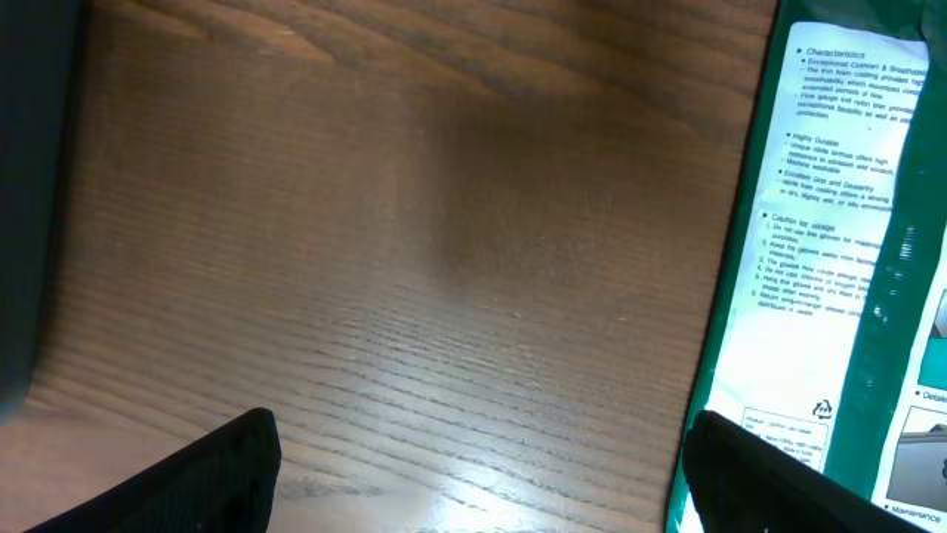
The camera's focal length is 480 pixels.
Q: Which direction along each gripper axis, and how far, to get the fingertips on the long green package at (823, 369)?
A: It's 5.5in right, 1.9in down and 3.3in forward in the gripper's frame.
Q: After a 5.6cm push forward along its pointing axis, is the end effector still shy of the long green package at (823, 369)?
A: yes
